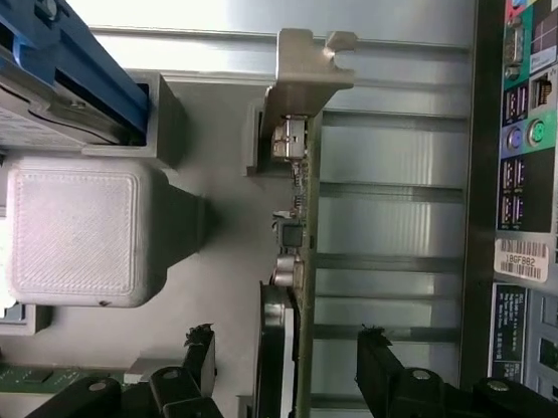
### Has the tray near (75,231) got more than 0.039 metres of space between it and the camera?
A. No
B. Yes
B. Yes

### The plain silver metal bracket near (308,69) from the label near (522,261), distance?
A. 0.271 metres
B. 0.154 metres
B. 0.154 metres

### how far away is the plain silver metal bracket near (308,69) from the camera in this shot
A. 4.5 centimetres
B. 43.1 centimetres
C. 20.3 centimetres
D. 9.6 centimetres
D. 9.6 centimetres

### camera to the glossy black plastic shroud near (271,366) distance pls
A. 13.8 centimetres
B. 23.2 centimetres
A. 13.8 centimetres

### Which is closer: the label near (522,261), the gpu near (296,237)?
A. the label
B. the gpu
B. the gpu

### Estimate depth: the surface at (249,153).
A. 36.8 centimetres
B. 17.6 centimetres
B. 17.6 centimetres

